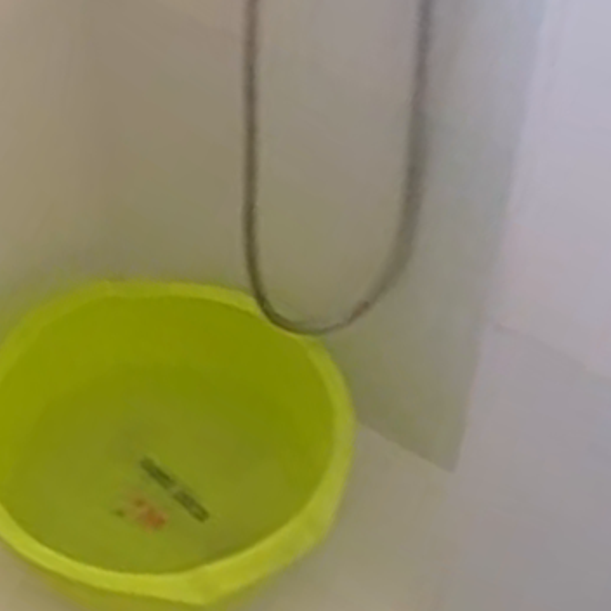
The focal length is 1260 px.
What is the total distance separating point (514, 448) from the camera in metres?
1.441

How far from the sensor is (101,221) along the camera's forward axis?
4.804 ft

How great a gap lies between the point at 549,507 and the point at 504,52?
0.520m

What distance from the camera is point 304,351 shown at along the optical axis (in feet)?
4.585

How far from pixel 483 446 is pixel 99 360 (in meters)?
0.459

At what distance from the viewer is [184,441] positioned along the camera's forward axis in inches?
57.65

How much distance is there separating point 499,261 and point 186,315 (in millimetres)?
366

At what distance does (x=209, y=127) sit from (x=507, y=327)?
384 mm

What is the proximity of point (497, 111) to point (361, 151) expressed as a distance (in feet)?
0.475

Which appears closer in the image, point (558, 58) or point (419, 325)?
point (558, 58)

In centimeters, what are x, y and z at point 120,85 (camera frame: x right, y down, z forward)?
(-20.5, -24.3, 137.8)

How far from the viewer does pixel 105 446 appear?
1.490m

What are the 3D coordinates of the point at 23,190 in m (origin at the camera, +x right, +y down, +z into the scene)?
(-0.333, -0.136, 1.459)

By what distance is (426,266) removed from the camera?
1.399 meters

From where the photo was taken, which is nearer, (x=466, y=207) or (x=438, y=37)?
(x=438, y=37)

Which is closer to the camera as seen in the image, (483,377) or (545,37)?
(545,37)

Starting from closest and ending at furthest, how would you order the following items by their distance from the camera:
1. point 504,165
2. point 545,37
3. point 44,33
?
point 545,37, point 504,165, point 44,33

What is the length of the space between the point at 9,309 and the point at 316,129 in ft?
1.507

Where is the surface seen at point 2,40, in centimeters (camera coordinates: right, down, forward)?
(-34.0, -29.7, 138.4)

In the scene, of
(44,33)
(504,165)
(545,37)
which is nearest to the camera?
(545,37)

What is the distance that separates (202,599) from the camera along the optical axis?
1.181 meters

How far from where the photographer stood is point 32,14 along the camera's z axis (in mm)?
1362

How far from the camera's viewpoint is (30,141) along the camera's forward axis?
1440 mm
